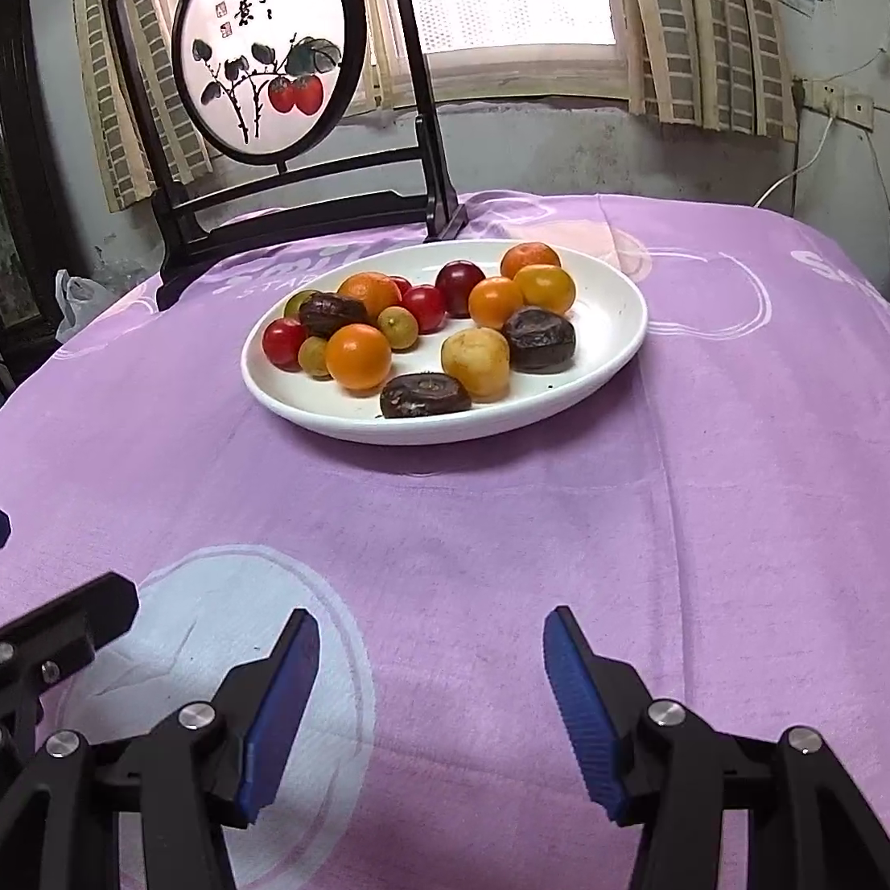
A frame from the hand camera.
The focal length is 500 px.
- Teleop here, how wide is the orange fruit at (x=358, y=354) so I can set the jaws? No need to be exact.
- 4 cm
- Estimate the true distance between the orange fruit at (x=358, y=354) and the small red tomato at (x=282, y=339). No need to be exact.
- 7 cm
- Nearer to camera: the purple cloth at (x=783, y=517), or the white plate?
- the purple cloth
- Find the distance between the white plate at (x=608, y=315) and the purple cloth at (x=783, y=517). No need to be exact.
- 18 cm
